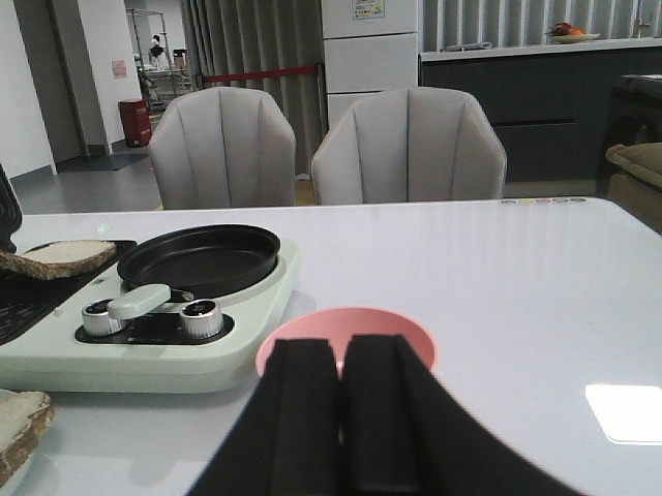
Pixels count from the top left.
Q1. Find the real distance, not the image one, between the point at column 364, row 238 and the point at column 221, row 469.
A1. about 69.2cm

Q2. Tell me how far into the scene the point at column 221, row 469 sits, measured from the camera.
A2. about 7.0cm

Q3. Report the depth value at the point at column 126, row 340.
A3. about 40.9cm

